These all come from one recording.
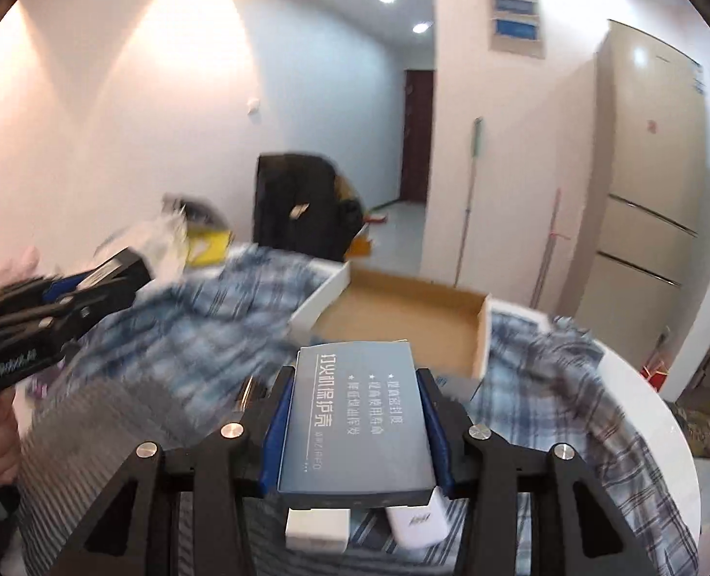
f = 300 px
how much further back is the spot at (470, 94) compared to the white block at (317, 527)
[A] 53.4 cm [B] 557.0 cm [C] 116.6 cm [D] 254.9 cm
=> C
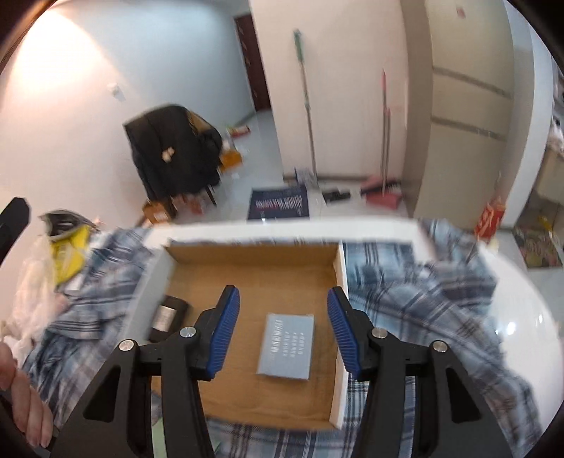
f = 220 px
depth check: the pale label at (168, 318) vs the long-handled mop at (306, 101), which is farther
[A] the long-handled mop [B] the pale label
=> A
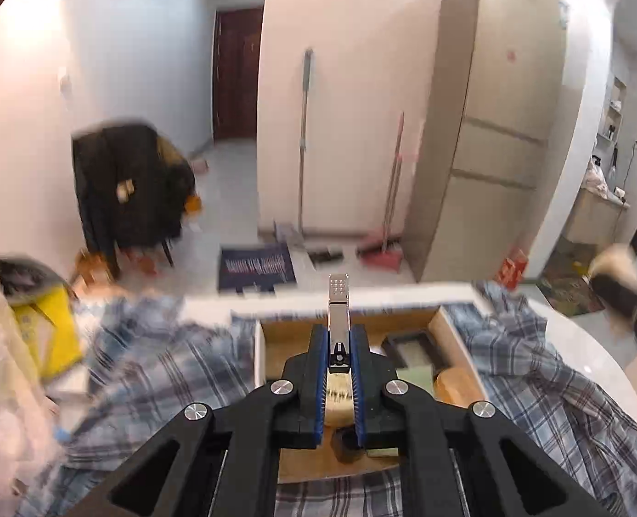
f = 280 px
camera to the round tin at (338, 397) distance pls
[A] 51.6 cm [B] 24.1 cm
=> B
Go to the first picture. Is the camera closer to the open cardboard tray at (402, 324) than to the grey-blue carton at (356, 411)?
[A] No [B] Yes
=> A
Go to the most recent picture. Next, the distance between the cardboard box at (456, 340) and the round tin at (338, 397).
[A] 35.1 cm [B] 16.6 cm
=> B
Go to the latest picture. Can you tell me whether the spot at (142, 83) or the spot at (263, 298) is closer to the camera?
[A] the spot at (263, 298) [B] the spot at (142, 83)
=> A
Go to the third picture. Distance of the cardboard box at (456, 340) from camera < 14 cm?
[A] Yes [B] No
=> B
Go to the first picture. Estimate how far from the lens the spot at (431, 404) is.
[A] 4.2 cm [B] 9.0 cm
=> B
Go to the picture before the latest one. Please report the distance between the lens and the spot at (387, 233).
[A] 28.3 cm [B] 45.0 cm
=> A
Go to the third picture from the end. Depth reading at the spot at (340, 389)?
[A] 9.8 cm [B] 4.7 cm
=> A
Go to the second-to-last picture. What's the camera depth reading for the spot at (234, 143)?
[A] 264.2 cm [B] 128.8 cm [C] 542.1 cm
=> A
